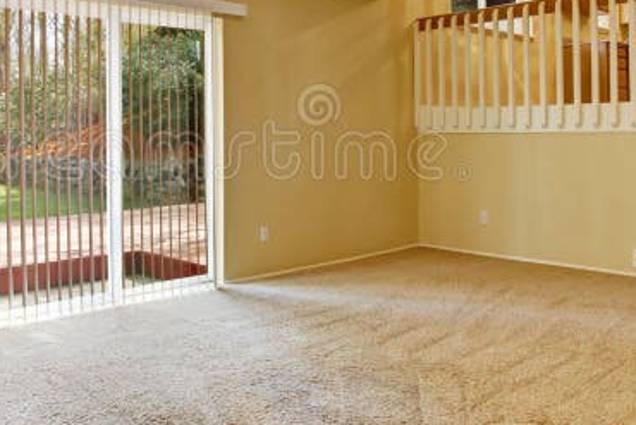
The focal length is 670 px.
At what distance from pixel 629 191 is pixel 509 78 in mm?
1310

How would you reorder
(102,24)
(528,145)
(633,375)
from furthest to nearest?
(528,145) → (102,24) → (633,375)

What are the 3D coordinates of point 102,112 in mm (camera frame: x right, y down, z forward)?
(-1412, -649, 4174)

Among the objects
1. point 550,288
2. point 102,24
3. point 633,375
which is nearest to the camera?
point 633,375

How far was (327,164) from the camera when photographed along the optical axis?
5870mm

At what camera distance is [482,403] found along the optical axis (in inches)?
120

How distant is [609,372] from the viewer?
3.51 metres

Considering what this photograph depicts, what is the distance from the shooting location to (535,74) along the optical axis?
6564 millimetres

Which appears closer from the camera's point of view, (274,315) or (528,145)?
(274,315)

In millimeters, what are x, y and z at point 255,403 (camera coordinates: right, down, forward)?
(-282, 790, 2926)

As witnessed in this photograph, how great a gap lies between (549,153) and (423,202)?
1.29 meters

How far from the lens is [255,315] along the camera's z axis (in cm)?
429

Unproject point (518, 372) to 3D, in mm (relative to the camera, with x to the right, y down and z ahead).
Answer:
(907, 727, 3455)

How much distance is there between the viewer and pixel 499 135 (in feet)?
21.0

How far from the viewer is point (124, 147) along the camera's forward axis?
4353mm

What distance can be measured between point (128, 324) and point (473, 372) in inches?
77.2

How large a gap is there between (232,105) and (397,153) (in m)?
2.12

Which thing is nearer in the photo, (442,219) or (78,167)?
(78,167)

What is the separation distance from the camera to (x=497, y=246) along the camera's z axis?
21.3 ft

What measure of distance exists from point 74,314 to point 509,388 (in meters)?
2.56

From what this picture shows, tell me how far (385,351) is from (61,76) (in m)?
2.49

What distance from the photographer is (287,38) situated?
5.40 meters
